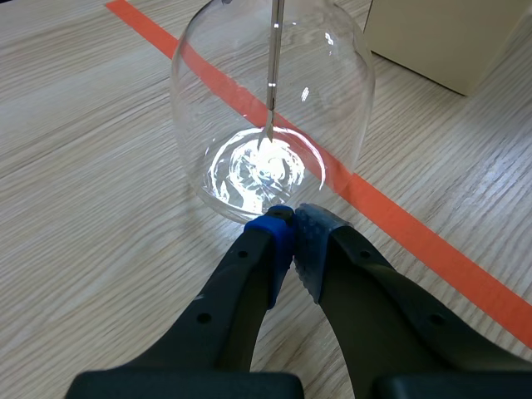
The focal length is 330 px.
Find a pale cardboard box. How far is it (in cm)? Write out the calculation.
Position in the image: (450, 41)
Edges: (370, 47), (505, 47)
Apparent size = 505 - 370 = 135 px
Real size: about 9.3 cm
Depth = focal length * real size / apparent size = 330 * 9.3 / 135 = 22.7 cm
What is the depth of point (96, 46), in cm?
26.6
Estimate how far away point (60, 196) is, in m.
0.18
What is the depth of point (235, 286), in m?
0.08
